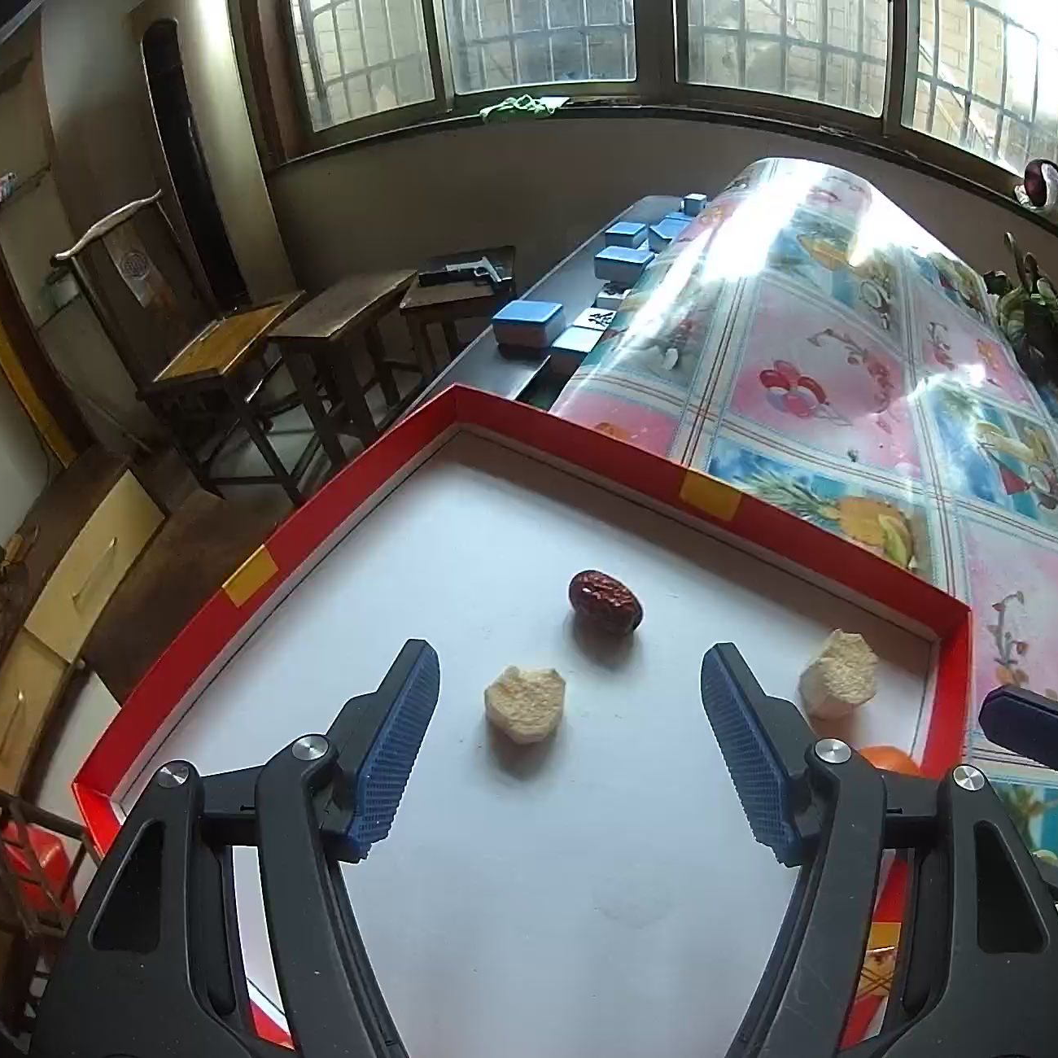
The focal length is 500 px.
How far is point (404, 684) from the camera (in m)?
0.10
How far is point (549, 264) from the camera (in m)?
1.31
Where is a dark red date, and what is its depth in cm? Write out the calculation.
Location: (599, 596)
Edge pixels: (570, 581), (639, 623)
Size in the image = sqrt((639 - 570)^2 + (623 - 581)^2) = 81 px
True size ≈ 2.8 cm
Distance = focal length * true size / size in the image = 500 * 2.8 / 81 = 17.3 cm
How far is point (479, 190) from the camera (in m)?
1.18
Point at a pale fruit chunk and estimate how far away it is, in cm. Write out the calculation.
Location: (522, 703)
Edge pixels: (485, 702), (562, 707)
Size in the image = sqrt((562 - 485)^2 + (707 - 702)^2) = 77 px
True size ≈ 2.4 cm
Distance = focal length * true size / size in the image = 500 * 2.4 / 77 = 15.6 cm
